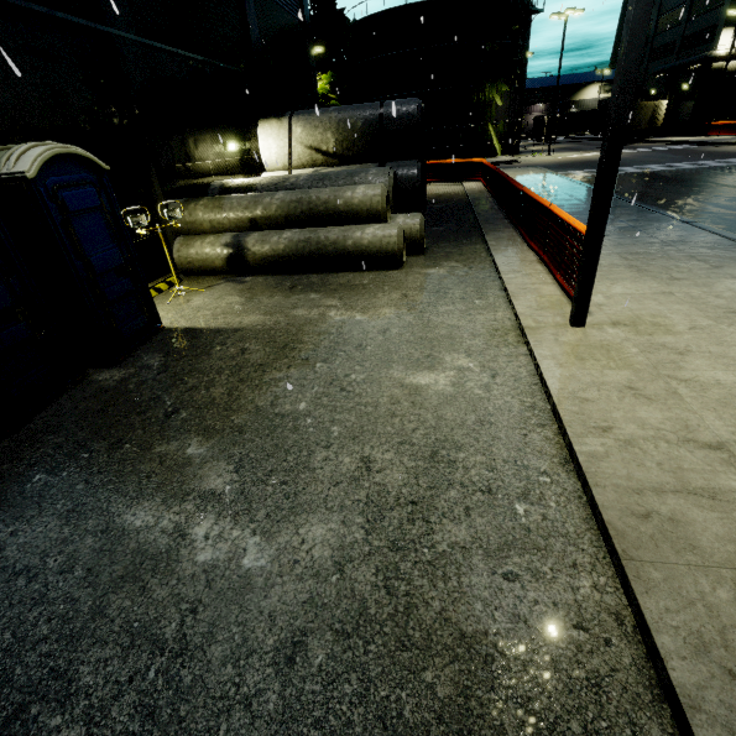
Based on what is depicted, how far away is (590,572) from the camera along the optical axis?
8.86 feet

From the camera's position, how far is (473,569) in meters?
2.79

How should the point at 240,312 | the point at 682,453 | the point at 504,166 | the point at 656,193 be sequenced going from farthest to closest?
the point at 504,166 > the point at 656,193 > the point at 240,312 > the point at 682,453

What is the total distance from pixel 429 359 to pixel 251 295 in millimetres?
4821

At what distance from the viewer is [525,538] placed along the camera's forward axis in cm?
297

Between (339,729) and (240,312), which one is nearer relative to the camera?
(339,729)

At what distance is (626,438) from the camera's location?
360 centimetres

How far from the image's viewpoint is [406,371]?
5242mm

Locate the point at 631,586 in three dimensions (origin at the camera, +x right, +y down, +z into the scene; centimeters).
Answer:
(165, 137, 246)

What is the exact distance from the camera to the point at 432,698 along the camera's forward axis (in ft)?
7.10

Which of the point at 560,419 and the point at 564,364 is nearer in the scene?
the point at 560,419

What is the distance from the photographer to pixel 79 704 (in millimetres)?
2277

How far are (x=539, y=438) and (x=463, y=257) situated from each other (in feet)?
22.2

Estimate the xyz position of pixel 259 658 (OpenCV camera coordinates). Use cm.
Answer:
(-67, 179, 241)

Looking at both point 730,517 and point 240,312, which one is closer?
point 730,517

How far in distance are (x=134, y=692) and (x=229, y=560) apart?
885mm

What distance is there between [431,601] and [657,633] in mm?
1282

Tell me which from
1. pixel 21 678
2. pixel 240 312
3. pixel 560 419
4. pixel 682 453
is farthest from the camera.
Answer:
pixel 240 312

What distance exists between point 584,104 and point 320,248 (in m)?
96.8

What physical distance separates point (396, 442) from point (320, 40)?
45387mm

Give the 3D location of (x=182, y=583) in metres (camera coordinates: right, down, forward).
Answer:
(-1.36, 1.58, 2.88)

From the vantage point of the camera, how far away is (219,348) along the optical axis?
637 centimetres

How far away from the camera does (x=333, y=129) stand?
13.3 metres
